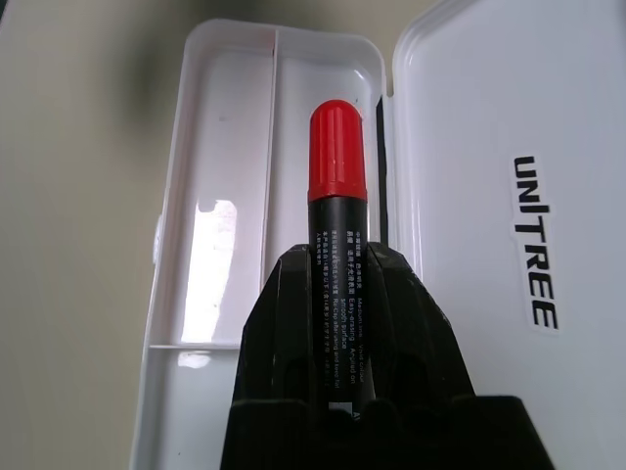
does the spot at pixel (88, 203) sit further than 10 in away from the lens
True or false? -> false
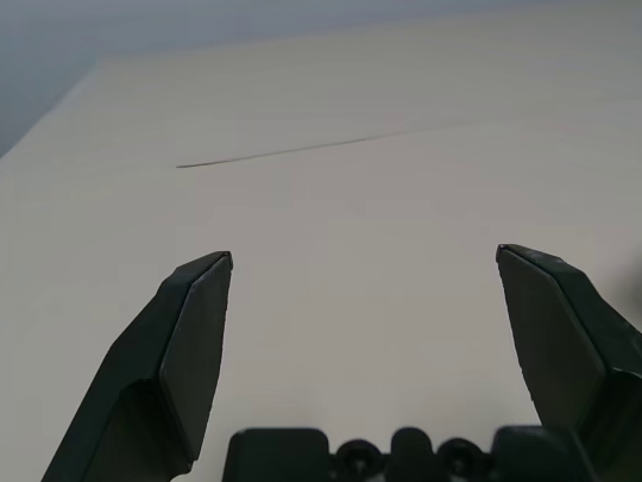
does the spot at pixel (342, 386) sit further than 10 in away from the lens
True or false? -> false
